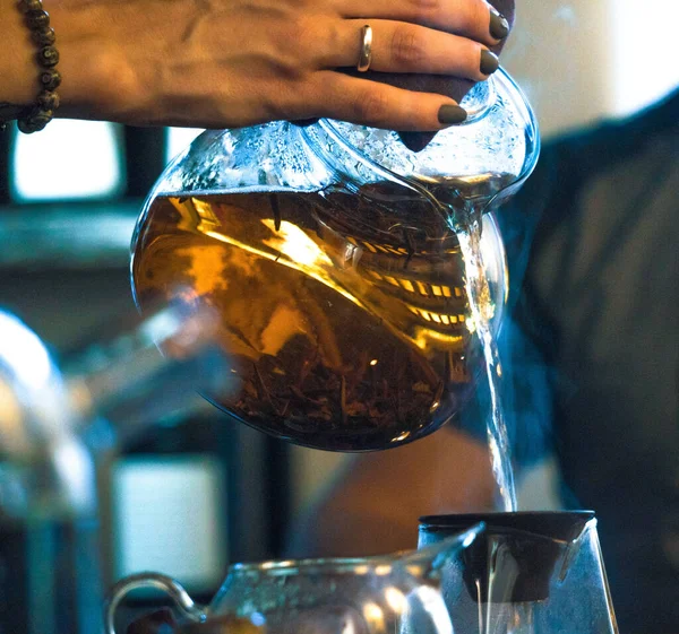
Query: Compared to 10 cm, is the glass teapot at (338, 267) wider? Yes or no?
Result: yes
Query: Determine the physical width of the glass pitcher handle.
Result: 3.2 cm
Query: Checking: how far is the glass teapot at (338, 267) from my camera right now?
Result: 62.4 cm
Query: In the real world, how long is the gold ring on finger?
Result: 1.9 cm
Query: Hey, which is nearer the camera, the gold ring on finger or the glass pitcher handle?
Result: the glass pitcher handle
